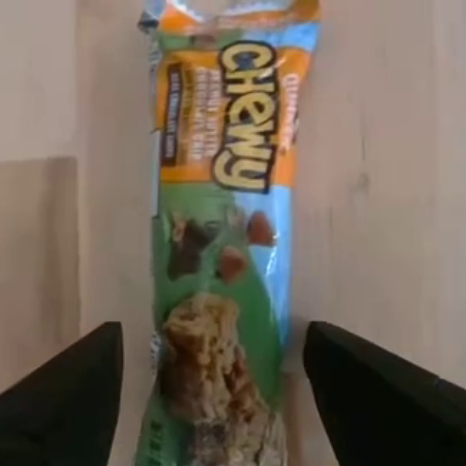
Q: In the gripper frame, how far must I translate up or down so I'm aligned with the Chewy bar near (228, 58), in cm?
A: The gripper's vertical error to the Chewy bar near (228, 58), expressed in its own frame, is 6.1 cm up.
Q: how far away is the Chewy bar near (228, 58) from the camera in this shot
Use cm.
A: The camera is separated from the Chewy bar near (228, 58) by 9.6 cm.
